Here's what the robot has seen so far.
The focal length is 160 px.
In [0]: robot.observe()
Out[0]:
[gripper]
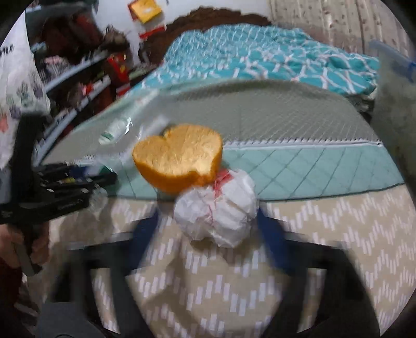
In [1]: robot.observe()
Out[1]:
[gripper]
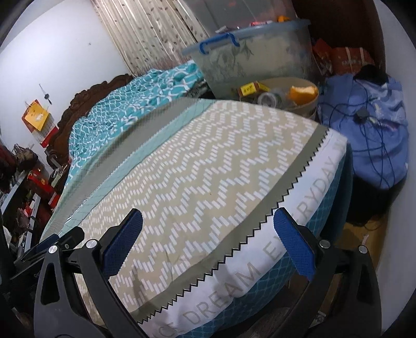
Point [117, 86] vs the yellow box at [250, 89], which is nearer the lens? yellow box at [250, 89]
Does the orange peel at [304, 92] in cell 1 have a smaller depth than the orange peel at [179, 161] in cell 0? Nope.
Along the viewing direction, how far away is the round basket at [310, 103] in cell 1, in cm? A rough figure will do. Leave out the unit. 27
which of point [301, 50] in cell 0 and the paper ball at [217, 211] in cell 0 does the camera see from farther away point [301, 50] in cell 0
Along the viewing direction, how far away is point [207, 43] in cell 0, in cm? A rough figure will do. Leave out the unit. 129
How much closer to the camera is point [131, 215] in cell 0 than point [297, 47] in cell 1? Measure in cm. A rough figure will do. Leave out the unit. 19
